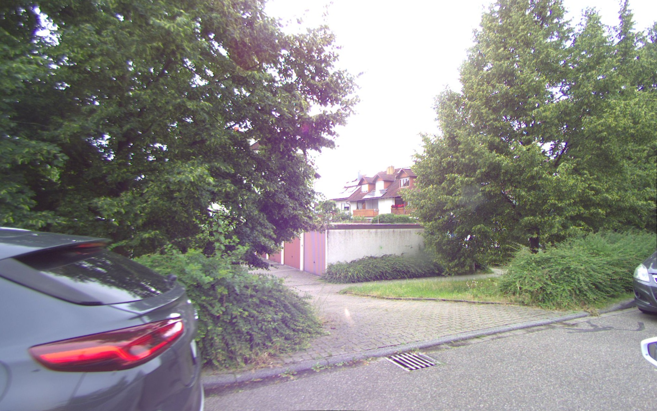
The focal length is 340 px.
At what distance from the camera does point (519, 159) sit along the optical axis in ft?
30.3

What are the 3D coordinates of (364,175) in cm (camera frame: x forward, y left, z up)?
(5615, -565, 522)

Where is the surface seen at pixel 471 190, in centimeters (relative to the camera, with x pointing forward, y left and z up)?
(1224, -509, 60)

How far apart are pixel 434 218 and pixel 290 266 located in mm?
9231

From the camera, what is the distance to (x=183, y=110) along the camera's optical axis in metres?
4.82

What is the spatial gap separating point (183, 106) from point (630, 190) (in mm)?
11528

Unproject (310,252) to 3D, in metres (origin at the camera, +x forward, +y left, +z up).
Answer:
(17.12, 1.05, -2.19)

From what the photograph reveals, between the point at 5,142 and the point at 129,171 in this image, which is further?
the point at 129,171

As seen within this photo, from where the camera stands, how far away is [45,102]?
214 inches

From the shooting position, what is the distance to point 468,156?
10.2 meters

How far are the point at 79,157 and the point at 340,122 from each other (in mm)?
5408

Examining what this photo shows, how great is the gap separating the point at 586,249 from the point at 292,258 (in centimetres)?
1417

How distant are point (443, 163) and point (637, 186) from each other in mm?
5342

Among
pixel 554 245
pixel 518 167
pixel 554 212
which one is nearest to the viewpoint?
pixel 554 245

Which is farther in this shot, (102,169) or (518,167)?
(518,167)

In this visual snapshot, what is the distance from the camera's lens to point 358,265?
50.2ft

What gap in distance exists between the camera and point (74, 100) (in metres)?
5.45

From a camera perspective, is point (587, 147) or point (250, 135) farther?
point (587, 147)

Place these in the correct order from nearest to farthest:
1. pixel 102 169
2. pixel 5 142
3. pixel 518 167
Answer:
pixel 5 142 < pixel 102 169 < pixel 518 167

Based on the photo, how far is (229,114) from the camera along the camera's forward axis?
5.58 meters

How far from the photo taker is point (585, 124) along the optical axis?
8847 millimetres

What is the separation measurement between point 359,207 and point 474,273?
127 ft

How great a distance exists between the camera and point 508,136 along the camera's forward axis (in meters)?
10.9
